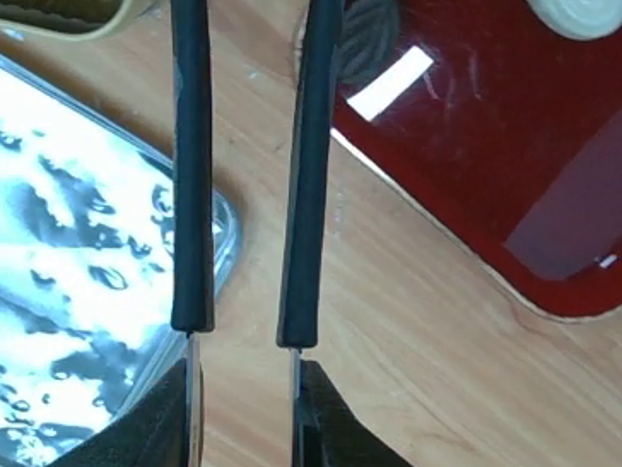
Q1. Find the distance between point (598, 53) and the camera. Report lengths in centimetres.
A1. 27.1

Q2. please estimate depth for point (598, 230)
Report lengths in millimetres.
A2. 298

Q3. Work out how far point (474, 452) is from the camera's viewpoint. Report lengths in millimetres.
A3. 341

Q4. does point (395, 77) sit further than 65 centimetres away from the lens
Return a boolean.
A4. False

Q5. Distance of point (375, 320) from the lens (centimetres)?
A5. 31.3

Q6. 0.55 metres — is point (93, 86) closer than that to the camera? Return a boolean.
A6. True

